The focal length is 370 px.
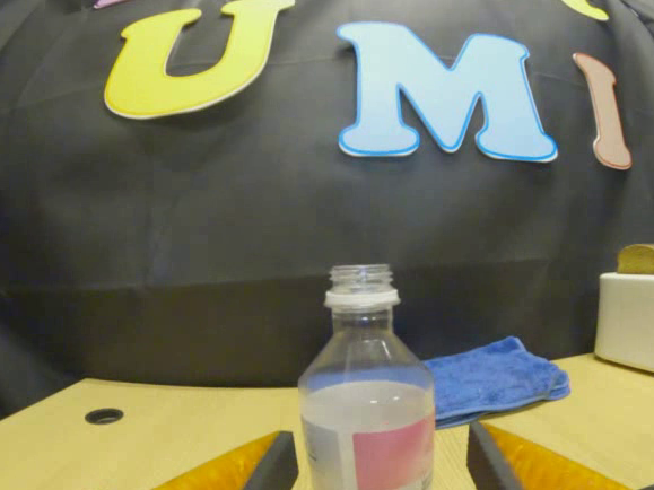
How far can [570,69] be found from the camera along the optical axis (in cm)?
55.2

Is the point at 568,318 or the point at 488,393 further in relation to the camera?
the point at 568,318

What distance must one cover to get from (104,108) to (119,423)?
580 mm

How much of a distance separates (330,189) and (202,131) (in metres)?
0.232

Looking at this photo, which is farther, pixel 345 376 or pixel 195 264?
pixel 195 264

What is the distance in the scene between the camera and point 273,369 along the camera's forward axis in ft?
1.644

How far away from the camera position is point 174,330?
0.502 m

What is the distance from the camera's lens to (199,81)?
531 mm

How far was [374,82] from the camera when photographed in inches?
20.94

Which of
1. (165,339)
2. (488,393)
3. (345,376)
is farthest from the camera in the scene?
(165,339)

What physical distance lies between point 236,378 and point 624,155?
869 mm

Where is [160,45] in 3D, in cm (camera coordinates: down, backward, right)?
(-43.7, -54.0, -32.9)

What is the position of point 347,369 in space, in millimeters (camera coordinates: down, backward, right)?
(54, -131, 7)

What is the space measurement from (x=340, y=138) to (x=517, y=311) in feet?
1.355

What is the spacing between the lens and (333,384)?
12.9 centimetres

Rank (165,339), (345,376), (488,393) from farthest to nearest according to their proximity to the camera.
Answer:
(165,339) → (488,393) → (345,376)

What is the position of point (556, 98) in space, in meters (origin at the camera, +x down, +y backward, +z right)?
(-0.337, -0.542, 0.426)

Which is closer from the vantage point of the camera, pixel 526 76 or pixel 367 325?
pixel 367 325

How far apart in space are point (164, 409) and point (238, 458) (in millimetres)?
388

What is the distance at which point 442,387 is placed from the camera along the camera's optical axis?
0.396 m

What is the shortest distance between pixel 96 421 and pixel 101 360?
180 mm

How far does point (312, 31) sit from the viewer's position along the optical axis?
1.786 ft

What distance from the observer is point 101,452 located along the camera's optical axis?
0.270m
